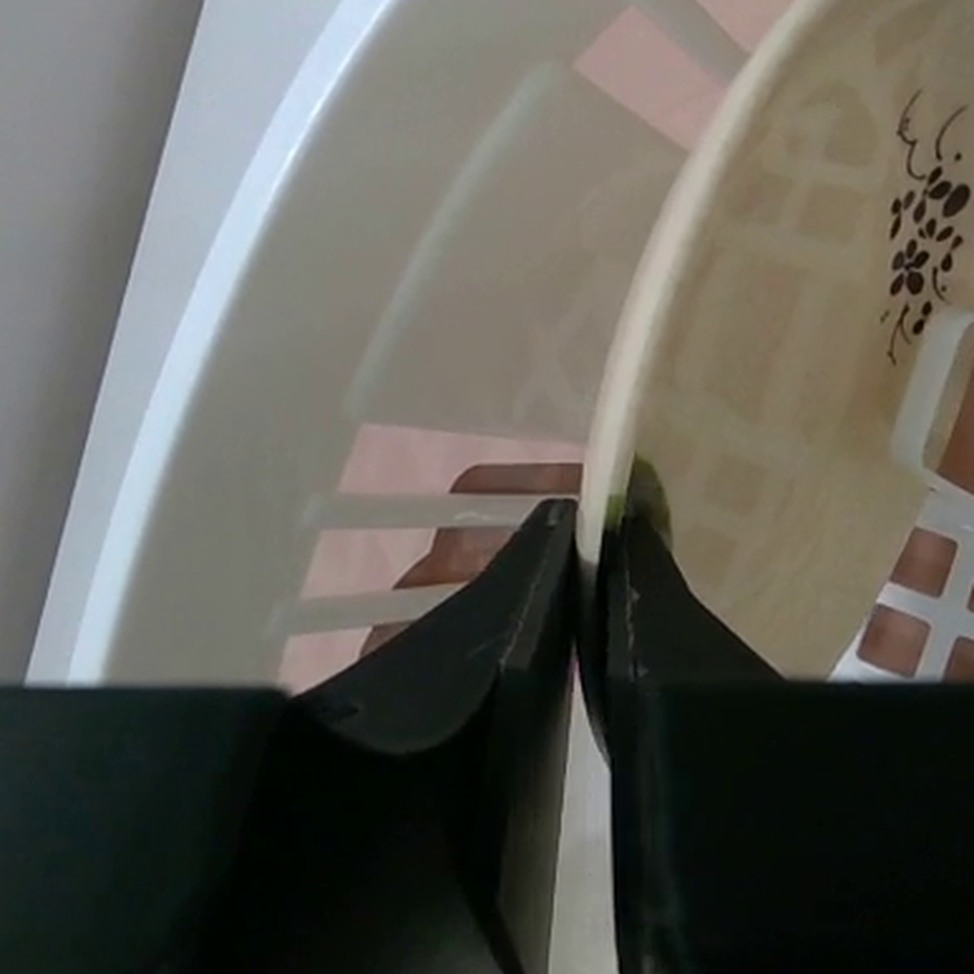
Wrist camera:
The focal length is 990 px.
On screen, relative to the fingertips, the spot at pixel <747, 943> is lower.
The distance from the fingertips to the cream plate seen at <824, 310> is 6.7 centimetres.
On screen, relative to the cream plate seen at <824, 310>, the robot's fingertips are lower.
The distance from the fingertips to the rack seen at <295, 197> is 6.7 centimetres.
